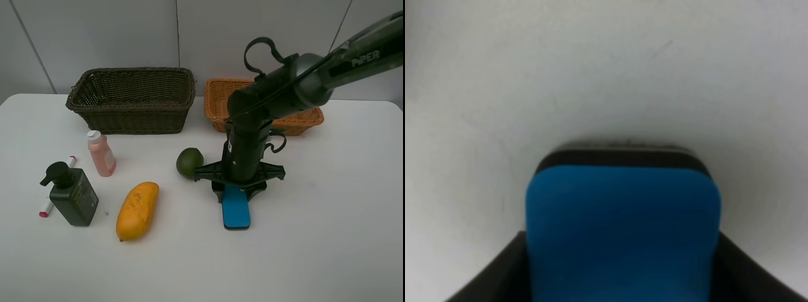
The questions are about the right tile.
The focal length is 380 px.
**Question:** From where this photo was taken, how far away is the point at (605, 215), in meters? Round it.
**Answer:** Approx. 0.10 meters.

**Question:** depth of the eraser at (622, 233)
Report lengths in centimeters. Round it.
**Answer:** Approx. 10 centimeters.

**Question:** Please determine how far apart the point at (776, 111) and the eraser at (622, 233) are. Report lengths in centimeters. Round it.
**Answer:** Approx. 6 centimeters.

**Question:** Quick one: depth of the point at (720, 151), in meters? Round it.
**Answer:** Approx. 0.11 meters.

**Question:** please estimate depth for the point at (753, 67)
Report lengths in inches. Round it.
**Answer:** Approx. 4 inches.

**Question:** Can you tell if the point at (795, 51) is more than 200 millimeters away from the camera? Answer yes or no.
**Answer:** No.

